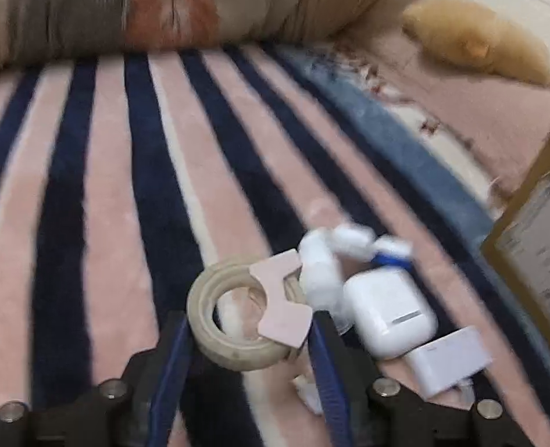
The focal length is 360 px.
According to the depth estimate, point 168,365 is 88 mm from the camera.
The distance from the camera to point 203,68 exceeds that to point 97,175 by 179 mm.
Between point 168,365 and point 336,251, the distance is 126 mm.
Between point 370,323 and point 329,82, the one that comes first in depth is point 370,323.
